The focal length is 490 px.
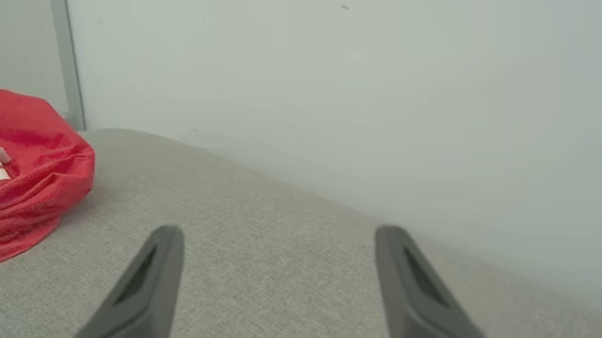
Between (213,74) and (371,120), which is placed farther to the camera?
(213,74)

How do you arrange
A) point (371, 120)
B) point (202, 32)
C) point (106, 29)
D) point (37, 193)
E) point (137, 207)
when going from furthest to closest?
point (106, 29), point (202, 32), point (371, 120), point (137, 207), point (37, 193)

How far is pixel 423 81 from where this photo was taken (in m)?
0.551

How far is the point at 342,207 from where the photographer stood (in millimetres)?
489

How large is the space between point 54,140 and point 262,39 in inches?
13.22

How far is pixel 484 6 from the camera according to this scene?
1.623ft

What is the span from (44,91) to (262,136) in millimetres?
498

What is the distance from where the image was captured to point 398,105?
576 millimetres

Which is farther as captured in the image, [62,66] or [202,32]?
[62,66]

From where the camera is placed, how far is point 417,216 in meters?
0.599

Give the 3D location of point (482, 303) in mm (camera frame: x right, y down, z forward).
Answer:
(131, 97, 348)

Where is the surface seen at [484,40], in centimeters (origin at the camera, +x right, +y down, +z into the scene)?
(18.2, -12.8, 50.4)

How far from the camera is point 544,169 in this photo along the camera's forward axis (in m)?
0.501

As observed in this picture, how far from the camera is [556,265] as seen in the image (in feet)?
1.697

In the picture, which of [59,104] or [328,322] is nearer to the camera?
[328,322]

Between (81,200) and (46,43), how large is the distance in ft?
2.007

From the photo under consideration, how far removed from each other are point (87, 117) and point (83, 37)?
0.167m

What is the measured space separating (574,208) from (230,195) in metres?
0.344

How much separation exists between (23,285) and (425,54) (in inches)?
17.56

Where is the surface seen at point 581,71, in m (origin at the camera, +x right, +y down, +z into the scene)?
(0.257, -0.089, 0.461)

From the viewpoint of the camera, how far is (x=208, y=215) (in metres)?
0.421

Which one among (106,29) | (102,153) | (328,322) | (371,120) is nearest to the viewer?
(328,322)

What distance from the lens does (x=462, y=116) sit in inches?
21.10
